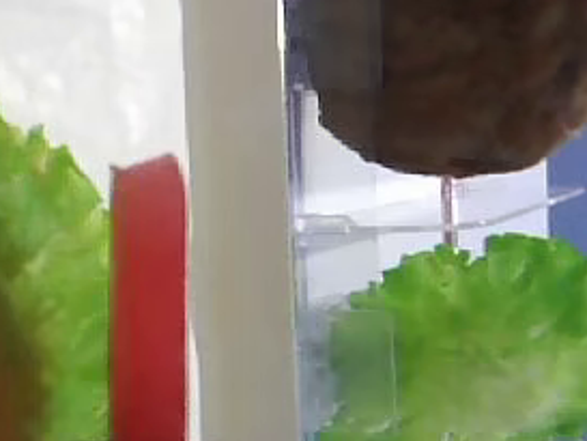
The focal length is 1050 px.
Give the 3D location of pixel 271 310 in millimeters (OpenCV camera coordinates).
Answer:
(-5, 23, 268)

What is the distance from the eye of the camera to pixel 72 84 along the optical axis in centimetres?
22.0

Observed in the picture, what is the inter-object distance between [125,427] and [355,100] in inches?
8.66

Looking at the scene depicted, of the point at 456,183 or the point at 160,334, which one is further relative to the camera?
the point at 456,183

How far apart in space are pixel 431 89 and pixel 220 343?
9.4cm

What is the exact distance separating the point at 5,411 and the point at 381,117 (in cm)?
17.0

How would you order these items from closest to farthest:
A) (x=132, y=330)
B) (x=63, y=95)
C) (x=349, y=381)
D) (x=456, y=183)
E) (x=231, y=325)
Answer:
(x=132, y=330) < (x=63, y=95) < (x=231, y=325) < (x=349, y=381) < (x=456, y=183)

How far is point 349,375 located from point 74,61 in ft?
0.503

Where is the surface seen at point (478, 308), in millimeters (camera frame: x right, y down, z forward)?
(55, 27, 331)

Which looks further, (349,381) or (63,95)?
(349,381)

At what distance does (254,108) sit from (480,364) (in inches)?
4.70

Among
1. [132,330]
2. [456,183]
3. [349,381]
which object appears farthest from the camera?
[456,183]

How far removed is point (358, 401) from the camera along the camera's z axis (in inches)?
13.09

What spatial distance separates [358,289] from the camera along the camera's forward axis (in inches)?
13.28

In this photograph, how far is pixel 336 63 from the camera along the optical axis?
0.318 meters

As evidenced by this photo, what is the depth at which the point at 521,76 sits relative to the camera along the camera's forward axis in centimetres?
29.0

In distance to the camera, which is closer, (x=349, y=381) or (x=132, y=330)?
(x=132, y=330)

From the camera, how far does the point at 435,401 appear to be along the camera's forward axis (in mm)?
334

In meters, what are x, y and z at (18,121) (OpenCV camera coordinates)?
(-0.054, -0.020, 0.204)

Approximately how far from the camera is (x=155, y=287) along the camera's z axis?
0.107 metres

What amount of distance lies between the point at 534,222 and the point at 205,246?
40.1cm

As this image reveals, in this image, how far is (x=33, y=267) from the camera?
0.179m

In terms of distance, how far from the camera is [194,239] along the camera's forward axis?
26.5 centimetres
